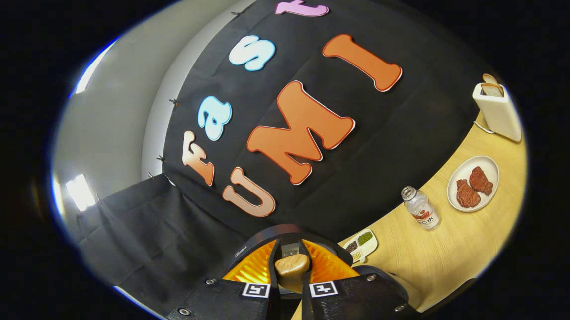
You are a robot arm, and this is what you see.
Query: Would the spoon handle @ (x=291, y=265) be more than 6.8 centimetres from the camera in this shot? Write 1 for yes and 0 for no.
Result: 1
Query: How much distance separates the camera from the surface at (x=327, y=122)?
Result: The depth is 53 centimetres.
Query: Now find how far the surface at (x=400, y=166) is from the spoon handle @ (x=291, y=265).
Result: That's roughly 59 centimetres.
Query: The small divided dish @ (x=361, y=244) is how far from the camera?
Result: I'd say 51 centimetres.
